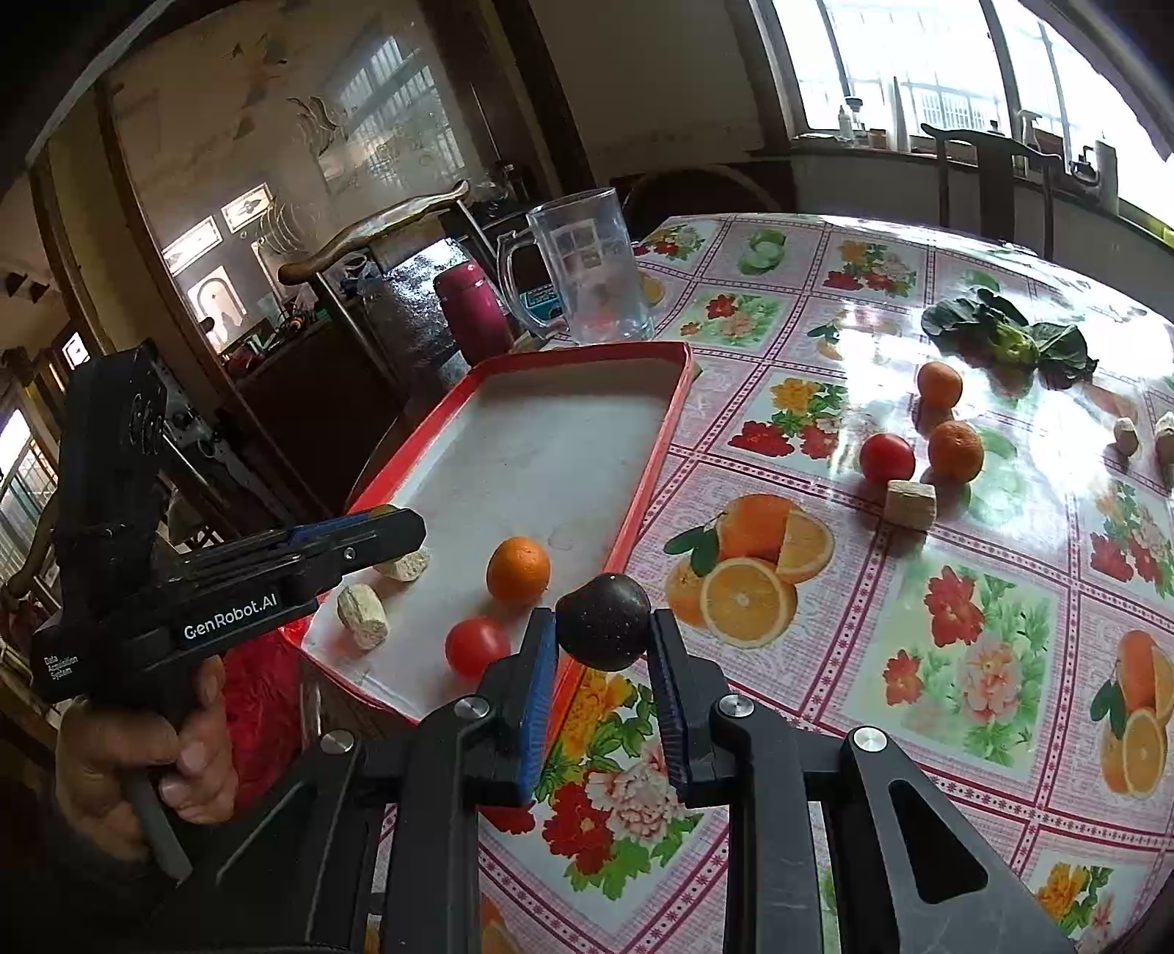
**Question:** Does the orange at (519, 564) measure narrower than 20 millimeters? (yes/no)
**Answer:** no

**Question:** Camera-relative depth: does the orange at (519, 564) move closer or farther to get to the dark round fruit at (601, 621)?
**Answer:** closer

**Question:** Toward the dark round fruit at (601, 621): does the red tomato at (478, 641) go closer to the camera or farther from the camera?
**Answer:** closer

